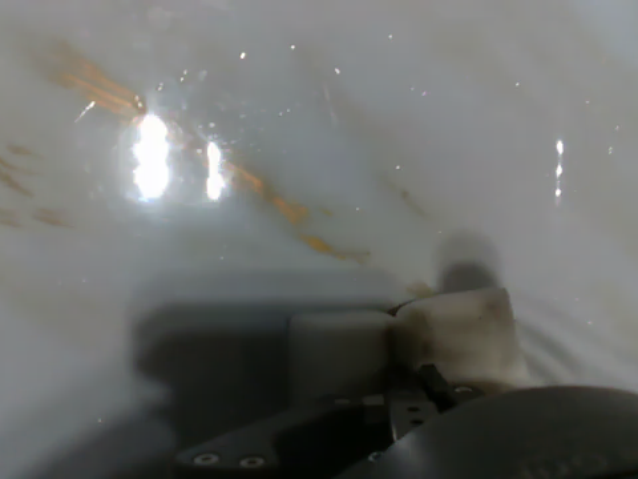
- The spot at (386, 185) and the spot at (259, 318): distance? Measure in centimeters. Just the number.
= 7.0
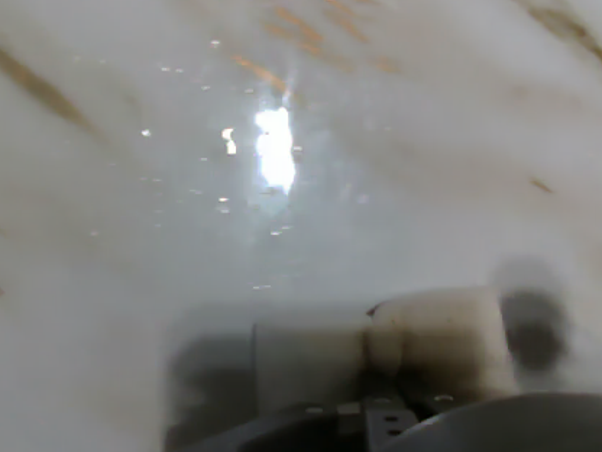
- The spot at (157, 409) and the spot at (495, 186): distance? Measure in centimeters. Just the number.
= 14.1
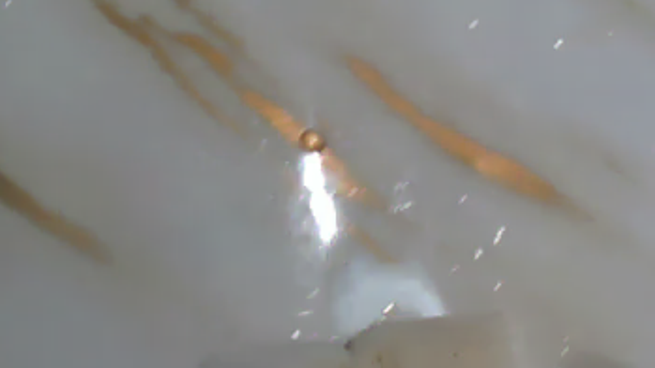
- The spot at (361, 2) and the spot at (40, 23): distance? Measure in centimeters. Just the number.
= 8.9
